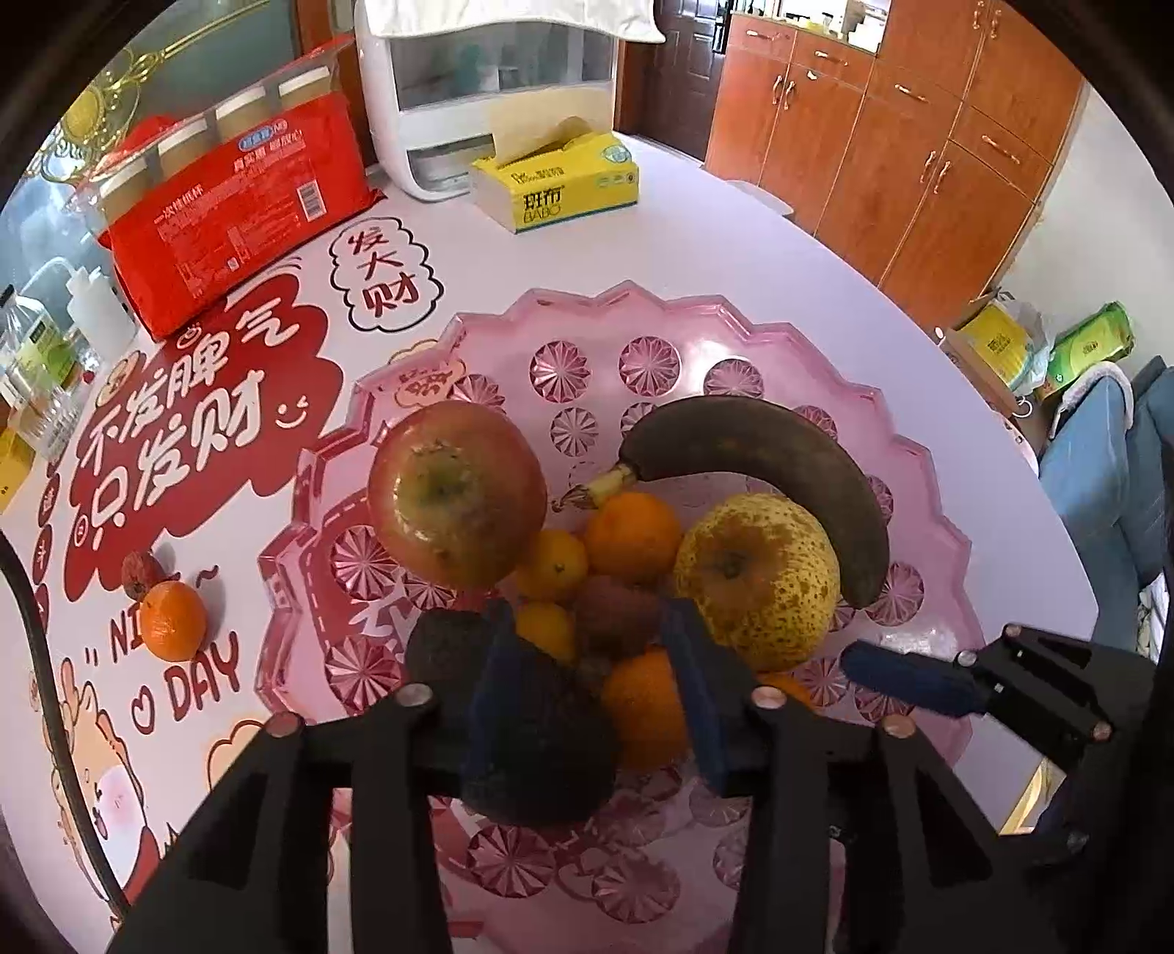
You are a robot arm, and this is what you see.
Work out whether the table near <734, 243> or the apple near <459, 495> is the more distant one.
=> the table
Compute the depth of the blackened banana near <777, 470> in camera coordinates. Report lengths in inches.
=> 6.9 in
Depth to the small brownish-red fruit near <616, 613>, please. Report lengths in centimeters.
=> 15.5 cm
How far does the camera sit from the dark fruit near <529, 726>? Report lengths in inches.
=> 4.3 in
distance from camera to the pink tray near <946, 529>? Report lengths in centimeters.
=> 14.7 cm
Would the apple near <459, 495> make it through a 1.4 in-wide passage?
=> no
